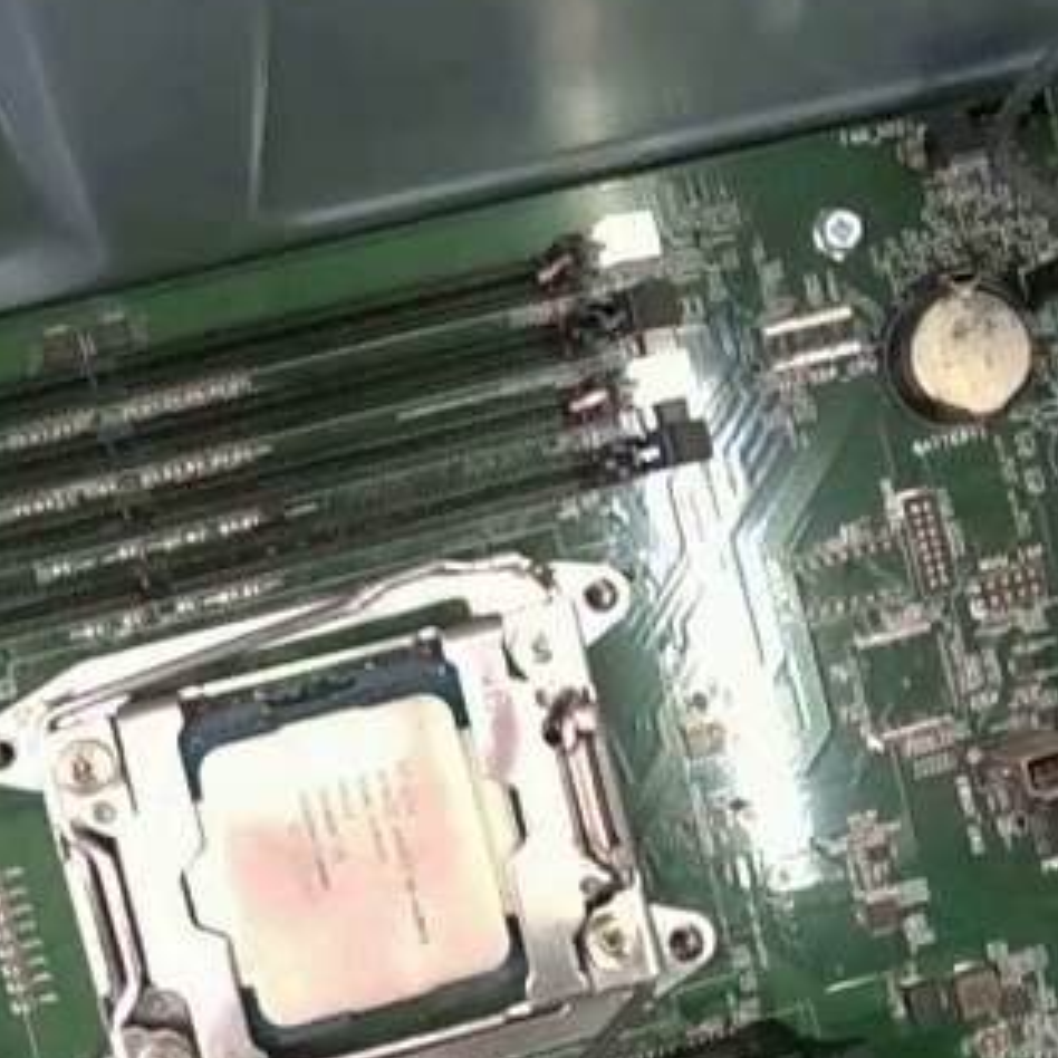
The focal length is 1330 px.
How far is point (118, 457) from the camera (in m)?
0.20
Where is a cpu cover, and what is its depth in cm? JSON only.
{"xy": [611, 838], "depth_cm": 20.1}
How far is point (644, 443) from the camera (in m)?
0.20
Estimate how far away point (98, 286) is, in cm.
19.9
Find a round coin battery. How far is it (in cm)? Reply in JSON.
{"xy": [959, 346], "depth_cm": 20.7}
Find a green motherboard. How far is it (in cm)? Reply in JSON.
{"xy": [872, 664], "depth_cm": 21.1}
